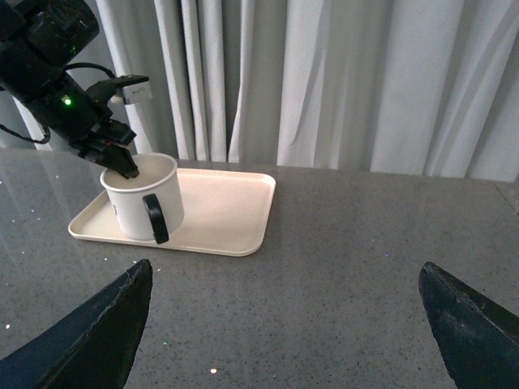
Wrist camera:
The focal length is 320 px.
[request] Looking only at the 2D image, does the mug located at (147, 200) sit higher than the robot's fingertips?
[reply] Yes.
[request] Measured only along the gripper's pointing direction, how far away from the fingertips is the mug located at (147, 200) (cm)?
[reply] Close to 26.9 cm.
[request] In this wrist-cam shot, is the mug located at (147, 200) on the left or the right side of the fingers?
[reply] Left!
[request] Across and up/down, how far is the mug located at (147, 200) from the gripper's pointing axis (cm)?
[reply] Go 14.8 cm left and 13.3 cm down.
